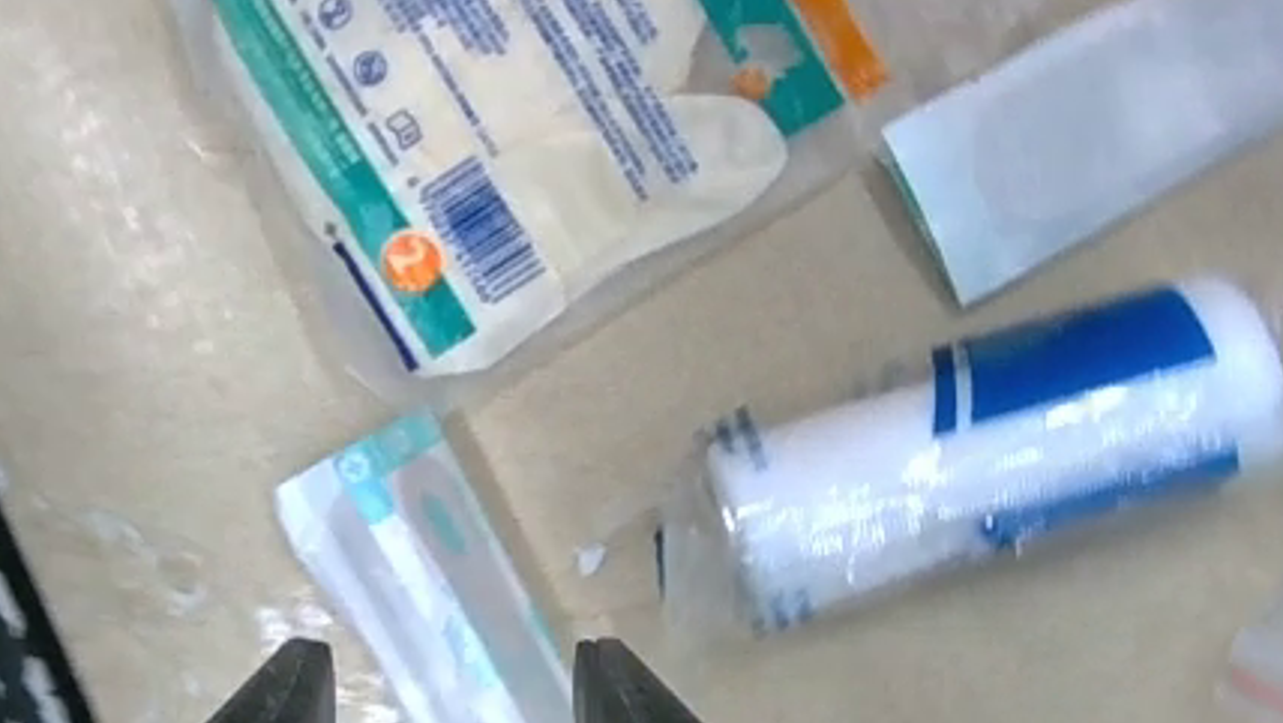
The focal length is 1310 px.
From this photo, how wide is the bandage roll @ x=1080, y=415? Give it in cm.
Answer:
3.1
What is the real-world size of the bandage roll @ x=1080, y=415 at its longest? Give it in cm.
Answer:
9.5
